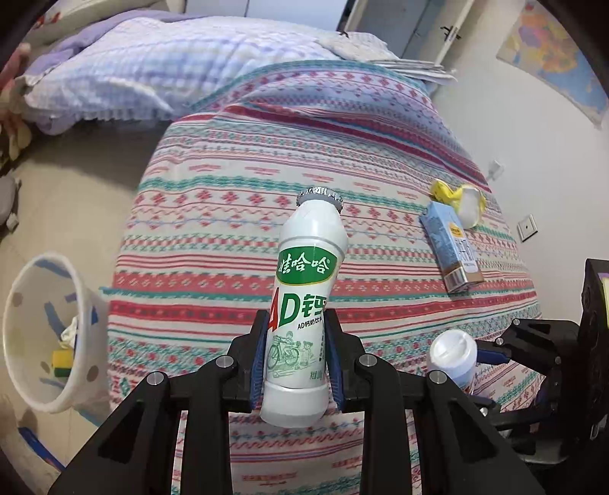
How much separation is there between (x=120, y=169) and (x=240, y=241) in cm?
74.0

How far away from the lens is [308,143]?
12.65 inches

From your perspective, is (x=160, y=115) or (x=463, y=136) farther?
(x=463, y=136)

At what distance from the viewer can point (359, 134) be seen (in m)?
0.369

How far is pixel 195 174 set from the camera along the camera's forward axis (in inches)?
9.77

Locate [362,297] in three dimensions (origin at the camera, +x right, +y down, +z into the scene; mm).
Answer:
(61, 37, 217)

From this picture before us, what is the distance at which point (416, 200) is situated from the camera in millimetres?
321

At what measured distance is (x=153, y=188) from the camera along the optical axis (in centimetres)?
23.0

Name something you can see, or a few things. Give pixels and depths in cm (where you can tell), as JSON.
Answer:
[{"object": "patterned bed cover", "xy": [266, 152], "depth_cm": 28.9}, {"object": "white drink bottle", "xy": [304, 304], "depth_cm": 9.4}, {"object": "white bin", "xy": [49, 339]}, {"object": "light blue drink carton", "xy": [453, 247], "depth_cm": 23.7}, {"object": "pale checked quilt", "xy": [152, 64]}]

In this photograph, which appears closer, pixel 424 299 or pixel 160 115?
pixel 424 299

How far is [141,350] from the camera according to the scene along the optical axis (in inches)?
6.00

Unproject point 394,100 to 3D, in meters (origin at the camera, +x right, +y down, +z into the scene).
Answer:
(0.156, -0.255, 0.302)

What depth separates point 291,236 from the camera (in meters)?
0.103

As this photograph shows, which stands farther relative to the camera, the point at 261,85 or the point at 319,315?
the point at 261,85

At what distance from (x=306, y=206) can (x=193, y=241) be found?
0.455 feet

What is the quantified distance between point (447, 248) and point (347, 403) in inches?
10.02

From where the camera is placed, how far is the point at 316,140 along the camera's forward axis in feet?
1.084

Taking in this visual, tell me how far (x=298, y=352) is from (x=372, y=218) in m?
0.224
